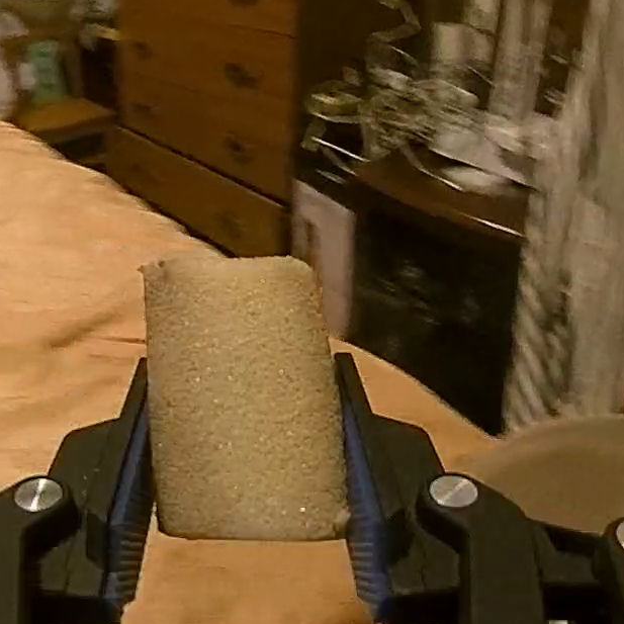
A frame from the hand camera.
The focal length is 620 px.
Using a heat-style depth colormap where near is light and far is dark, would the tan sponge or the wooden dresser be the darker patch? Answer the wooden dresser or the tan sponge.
the wooden dresser
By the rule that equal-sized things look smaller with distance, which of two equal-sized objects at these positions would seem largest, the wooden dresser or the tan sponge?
the tan sponge
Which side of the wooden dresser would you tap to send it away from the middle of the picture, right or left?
right
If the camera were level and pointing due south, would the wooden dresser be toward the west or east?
east
